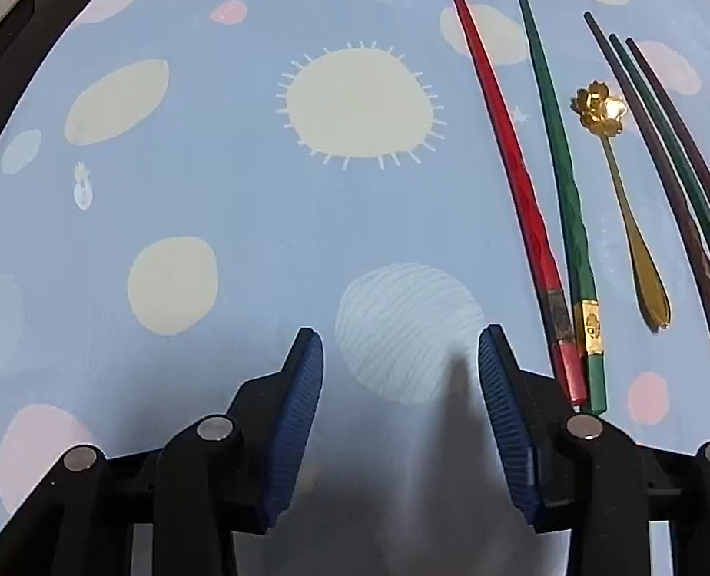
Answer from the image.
- Give me the range from the camera to the point at (693, 402). Use m. Return JSON.
- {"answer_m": 0.14}
- So how far away from us is the gold flower-headed spoon at (624, 206) in this picture (m)? Return JSON.
- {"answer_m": 0.17}
- For the blue patterned cloth at (213, 193) and the point at (581, 37), whose distance to the camera is larger? Return JSON.
- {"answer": "point at (581, 37)"}
- what depth is the point at (141, 393) at
Use m. Return JSON.
- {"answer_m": 0.13}
- how far the blue patterned cloth at (213, 193) from the gold flower-headed spoon at (624, 206)
Use m. Return JSON.
- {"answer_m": 0.16}
